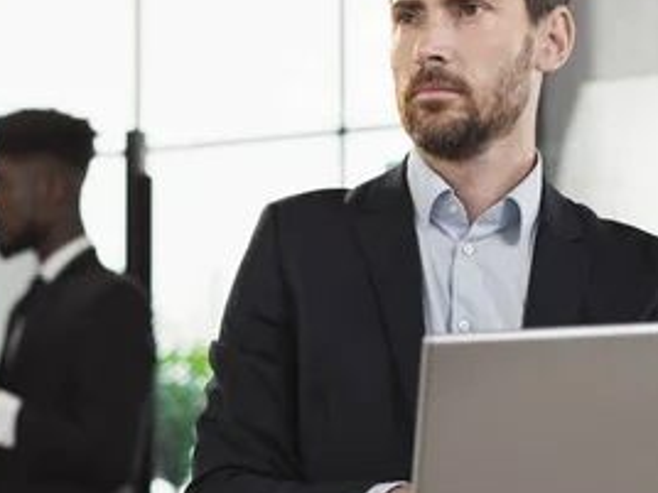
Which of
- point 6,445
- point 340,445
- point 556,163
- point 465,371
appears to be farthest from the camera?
point 556,163

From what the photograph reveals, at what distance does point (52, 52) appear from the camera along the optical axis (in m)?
5.77

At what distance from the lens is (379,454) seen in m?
1.63

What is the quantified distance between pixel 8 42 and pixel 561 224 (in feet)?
14.1

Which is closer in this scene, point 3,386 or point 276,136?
point 3,386

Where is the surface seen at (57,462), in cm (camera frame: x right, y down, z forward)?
(-52, 41, 362)

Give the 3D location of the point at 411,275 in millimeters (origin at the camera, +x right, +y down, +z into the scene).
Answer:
(72, 26, 1679)

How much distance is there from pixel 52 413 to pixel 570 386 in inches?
96.7

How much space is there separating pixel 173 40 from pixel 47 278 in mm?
1956

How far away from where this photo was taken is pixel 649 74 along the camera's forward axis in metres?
4.92

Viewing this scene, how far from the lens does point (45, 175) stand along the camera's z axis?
3783mm

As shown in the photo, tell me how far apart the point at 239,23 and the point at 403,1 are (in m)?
3.83

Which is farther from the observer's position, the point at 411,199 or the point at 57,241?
the point at 57,241

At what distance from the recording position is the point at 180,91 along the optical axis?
5.57 metres

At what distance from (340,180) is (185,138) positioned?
1.63ft

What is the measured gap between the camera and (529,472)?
1.41 metres

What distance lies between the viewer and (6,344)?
3.96 meters

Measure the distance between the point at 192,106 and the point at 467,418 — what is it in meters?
4.23

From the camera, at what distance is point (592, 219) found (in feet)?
5.86

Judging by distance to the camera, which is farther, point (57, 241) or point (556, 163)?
point (556, 163)

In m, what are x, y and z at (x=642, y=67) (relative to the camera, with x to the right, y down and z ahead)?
(0.79, -0.45, 4.94)

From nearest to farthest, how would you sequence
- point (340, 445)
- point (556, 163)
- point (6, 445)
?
point (340, 445), point (6, 445), point (556, 163)

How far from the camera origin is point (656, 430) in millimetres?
1442
